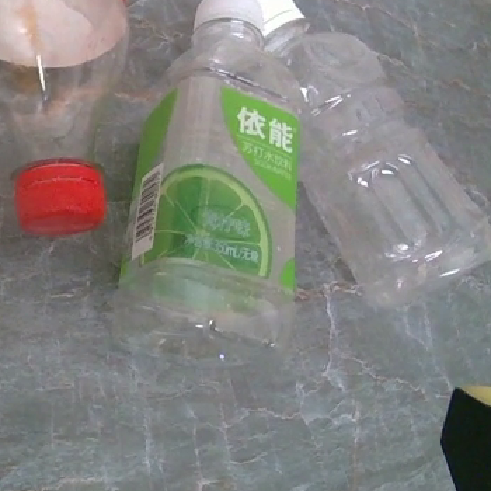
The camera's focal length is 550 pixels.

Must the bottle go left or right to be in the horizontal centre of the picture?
right
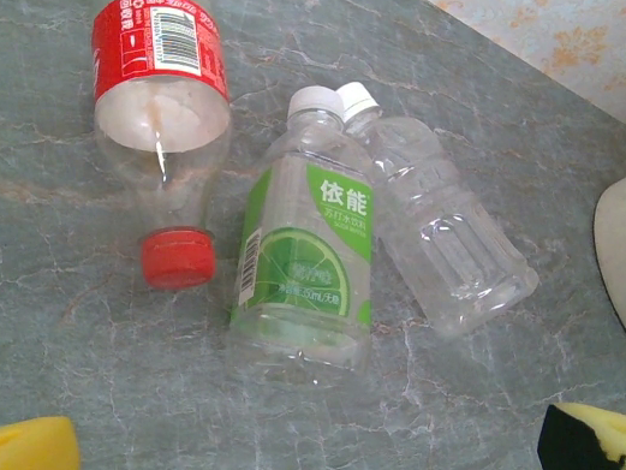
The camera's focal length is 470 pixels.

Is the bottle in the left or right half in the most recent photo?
left
